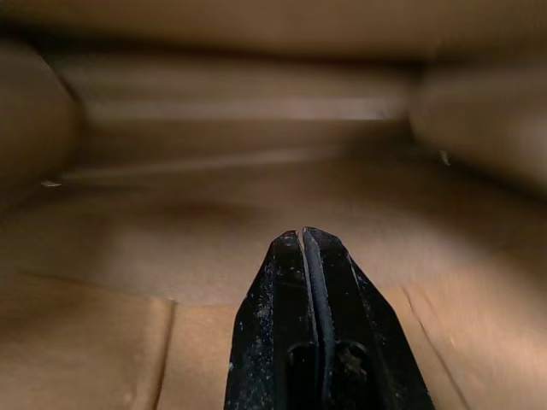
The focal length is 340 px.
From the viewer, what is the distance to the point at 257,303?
68 millimetres

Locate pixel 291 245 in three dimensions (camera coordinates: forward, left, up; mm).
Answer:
(91, -7, -11)

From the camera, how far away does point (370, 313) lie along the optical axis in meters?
0.07

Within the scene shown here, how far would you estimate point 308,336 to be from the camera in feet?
0.20

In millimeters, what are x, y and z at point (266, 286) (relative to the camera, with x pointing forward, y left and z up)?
(71, 0, -17)

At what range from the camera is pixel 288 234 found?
0.317ft

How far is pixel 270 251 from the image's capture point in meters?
0.09

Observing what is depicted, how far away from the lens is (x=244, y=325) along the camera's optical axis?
6.5cm

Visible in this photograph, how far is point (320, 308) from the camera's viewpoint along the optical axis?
0.07 meters

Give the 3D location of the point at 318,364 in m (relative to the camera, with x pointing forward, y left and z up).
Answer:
(0.059, -0.009, -0.028)

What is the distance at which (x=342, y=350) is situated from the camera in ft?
0.19

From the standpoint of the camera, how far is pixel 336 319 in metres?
0.06

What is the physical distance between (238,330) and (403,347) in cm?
3.1

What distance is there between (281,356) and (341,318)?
1.3 centimetres
